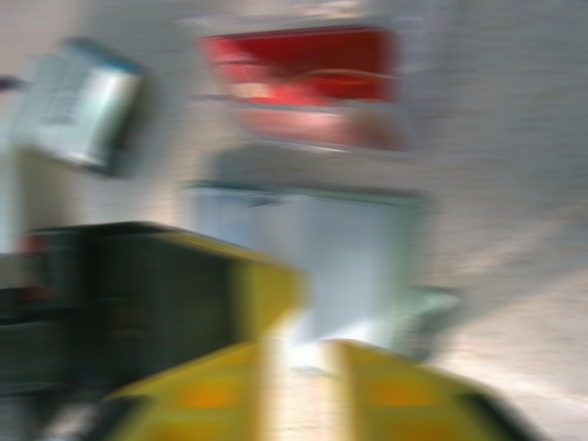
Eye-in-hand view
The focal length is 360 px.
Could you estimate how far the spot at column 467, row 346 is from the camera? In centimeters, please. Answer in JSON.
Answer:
{"result_cm": 15.9}
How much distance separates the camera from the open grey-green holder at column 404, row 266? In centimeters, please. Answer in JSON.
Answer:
{"result_cm": 16.6}
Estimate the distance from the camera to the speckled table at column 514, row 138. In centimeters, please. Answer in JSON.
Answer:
{"result_cm": 14.2}
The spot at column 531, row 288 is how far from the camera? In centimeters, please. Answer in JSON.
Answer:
{"result_cm": 14.4}
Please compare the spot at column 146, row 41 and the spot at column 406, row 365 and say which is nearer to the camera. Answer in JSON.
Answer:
{"result": "spot at column 406, row 365"}
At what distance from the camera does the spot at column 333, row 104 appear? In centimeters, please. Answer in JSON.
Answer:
{"result_cm": 15.4}
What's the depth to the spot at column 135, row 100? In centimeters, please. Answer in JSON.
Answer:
{"result_cm": 13.4}
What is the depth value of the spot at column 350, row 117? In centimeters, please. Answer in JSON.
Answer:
{"result_cm": 15.3}
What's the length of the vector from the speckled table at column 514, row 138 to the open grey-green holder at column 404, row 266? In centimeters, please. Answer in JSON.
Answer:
{"result_cm": 7.0}
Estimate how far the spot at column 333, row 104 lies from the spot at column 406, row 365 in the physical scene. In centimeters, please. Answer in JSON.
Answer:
{"result_cm": 11.4}
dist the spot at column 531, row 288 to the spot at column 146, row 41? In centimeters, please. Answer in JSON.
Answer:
{"result_cm": 29.5}
